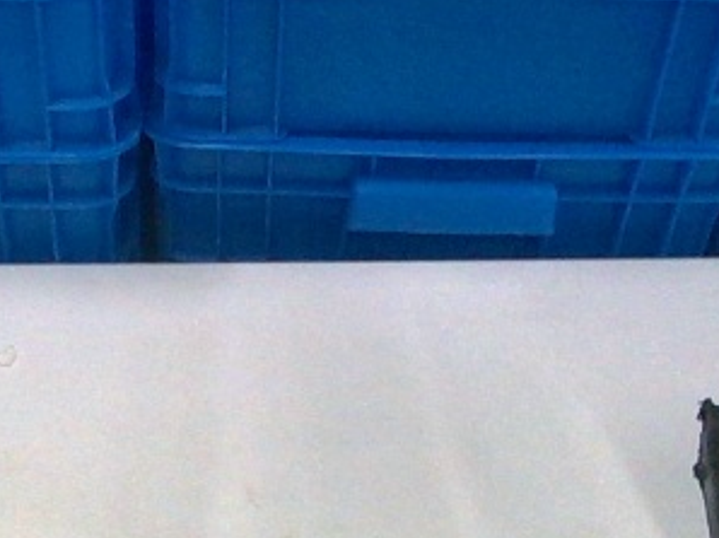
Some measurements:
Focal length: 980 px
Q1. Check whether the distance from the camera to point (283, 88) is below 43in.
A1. Yep

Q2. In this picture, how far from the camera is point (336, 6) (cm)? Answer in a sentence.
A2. The distance from the camera to point (336, 6) is 45.6cm.

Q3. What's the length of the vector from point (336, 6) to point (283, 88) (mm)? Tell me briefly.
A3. Straight-line distance, point (336, 6) to point (283, 88): 50mm.

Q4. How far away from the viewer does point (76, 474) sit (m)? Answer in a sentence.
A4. From the lens, point (76, 474) is about 0.373m away.

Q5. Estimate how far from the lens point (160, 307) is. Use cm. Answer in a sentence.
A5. The range from the camera to point (160, 307) is 46.0cm.

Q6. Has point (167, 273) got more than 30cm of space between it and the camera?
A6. Yep

